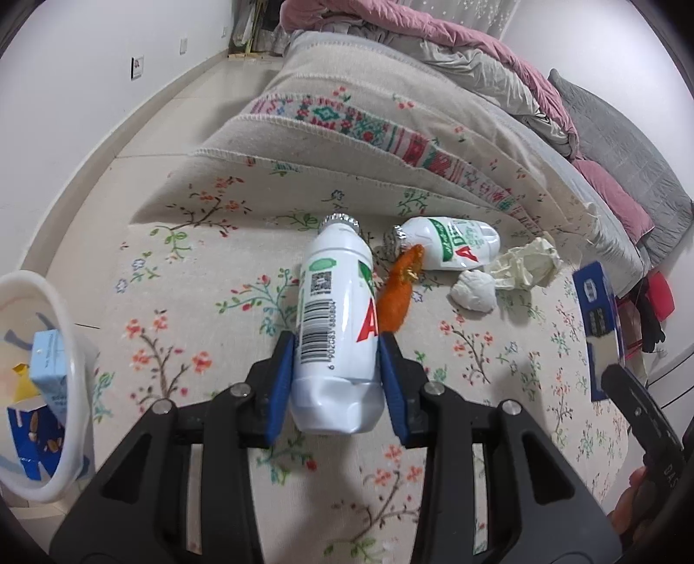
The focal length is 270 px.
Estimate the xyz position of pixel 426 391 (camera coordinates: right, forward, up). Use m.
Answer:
(0.029, 0.076, -0.038)

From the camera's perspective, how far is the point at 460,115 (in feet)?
0.58

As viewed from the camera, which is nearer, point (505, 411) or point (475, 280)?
point (505, 411)

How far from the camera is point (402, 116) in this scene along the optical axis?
158mm

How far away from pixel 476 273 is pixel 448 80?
6.89 inches

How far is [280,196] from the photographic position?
0.566 ft

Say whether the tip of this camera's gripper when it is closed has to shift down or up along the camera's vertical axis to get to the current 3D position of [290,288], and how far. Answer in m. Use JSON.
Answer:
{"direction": "up", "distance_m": 0.025}

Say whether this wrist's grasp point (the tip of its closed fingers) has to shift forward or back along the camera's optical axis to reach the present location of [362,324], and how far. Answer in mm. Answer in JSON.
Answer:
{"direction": "back", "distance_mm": 19}

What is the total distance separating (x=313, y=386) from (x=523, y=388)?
18.5cm

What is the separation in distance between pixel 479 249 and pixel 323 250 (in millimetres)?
146

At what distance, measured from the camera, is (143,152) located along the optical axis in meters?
0.66

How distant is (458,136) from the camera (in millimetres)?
175

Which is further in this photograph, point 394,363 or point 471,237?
point 471,237

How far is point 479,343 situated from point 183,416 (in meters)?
0.19

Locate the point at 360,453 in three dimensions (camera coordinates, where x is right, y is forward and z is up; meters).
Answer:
(0.013, 0.117, -0.094)

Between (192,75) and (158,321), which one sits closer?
(158,321)

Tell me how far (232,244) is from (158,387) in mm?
101

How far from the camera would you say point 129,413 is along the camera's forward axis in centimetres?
9.1

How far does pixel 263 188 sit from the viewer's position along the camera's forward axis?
0.543 feet

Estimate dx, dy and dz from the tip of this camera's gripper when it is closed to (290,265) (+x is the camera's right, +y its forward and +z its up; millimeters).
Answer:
(-29, 41, 40)

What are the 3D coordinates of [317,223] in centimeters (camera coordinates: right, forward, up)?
(-1.4, 19.4, 3.7)

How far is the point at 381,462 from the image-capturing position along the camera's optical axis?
11.6cm

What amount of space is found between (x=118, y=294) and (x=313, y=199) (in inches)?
5.67

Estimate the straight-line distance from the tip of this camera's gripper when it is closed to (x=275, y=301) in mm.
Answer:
47

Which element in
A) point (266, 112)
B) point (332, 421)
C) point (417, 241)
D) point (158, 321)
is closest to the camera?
point (332, 421)

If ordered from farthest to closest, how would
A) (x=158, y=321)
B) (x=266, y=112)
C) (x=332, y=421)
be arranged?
1. (x=266, y=112)
2. (x=158, y=321)
3. (x=332, y=421)

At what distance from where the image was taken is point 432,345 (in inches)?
6.58
